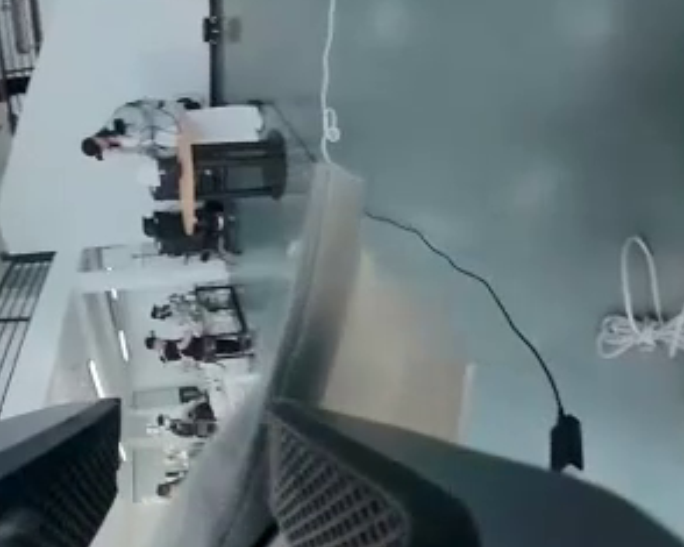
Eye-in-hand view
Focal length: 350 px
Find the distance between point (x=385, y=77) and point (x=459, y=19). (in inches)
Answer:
approx 16.8 inches
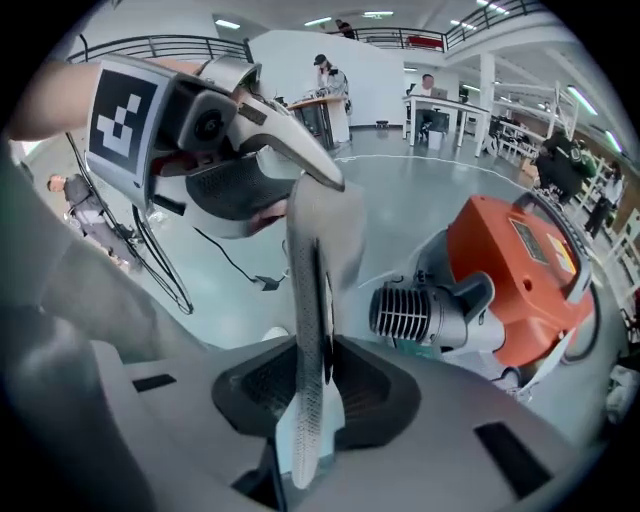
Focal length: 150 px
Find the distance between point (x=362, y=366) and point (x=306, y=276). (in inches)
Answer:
approx 2.4 inches
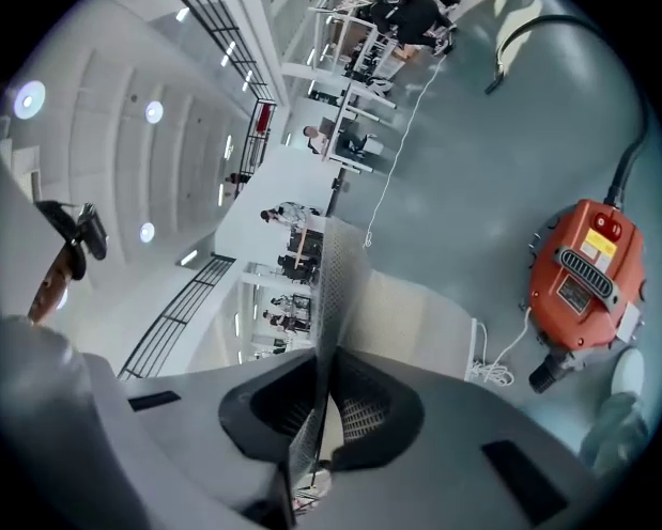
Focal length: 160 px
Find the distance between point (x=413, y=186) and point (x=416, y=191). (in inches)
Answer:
approx 3.4 inches
